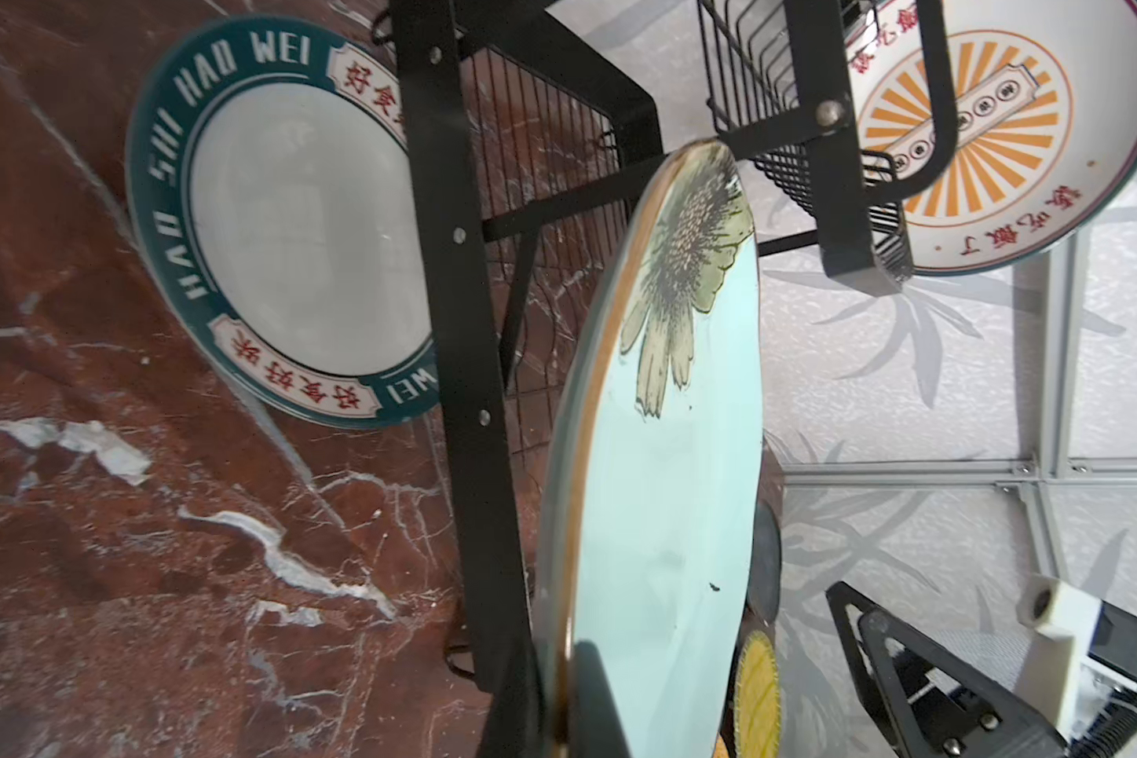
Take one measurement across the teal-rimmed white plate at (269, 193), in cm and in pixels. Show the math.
Actual span: about 17.9 cm
Opposite edges: (247, 16), (300, 417)
Apparent span = sqrt((300 - 247)^2 + (417 - 16)^2) = 404 px
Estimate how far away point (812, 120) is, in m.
0.193
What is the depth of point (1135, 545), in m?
0.729
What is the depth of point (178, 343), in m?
0.233
